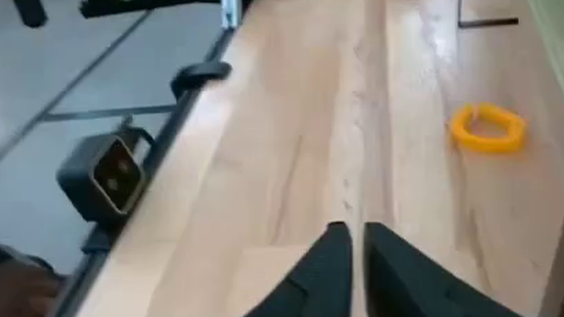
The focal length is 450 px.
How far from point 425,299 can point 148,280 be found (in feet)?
0.78

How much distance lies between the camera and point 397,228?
0.26 meters

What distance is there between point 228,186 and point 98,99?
2250 mm

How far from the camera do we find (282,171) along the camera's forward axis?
0.32 meters

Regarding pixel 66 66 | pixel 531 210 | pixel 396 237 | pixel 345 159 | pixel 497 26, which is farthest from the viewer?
pixel 66 66

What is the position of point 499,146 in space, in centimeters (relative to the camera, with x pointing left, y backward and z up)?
(-14.6, -28.8, 0.8)

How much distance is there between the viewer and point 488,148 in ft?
0.95

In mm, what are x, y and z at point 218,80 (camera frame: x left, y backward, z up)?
(62, -451, 78)

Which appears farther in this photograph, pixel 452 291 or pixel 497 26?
pixel 497 26

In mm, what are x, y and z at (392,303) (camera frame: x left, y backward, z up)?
(-19, -76, -25)

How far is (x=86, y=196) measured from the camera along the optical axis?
291 mm

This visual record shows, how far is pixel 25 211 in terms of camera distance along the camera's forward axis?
1.75 meters

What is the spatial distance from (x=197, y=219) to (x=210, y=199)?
19 millimetres

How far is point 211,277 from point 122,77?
2.46 metres

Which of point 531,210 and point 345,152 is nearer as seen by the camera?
point 531,210

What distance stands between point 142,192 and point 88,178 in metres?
0.06

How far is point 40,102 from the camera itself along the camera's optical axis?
2.49m

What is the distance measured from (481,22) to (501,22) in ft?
0.06

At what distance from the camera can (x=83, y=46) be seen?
3038 millimetres

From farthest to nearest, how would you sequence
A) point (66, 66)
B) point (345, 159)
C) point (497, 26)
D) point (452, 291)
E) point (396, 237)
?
1. point (66, 66)
2. point (497, 26)
3. point (345, 159)
4. point (396, 237)
5. point (452, 291)

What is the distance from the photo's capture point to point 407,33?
44.7 centimetres

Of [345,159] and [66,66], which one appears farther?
[66,66]

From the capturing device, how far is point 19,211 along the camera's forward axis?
1.76 meters
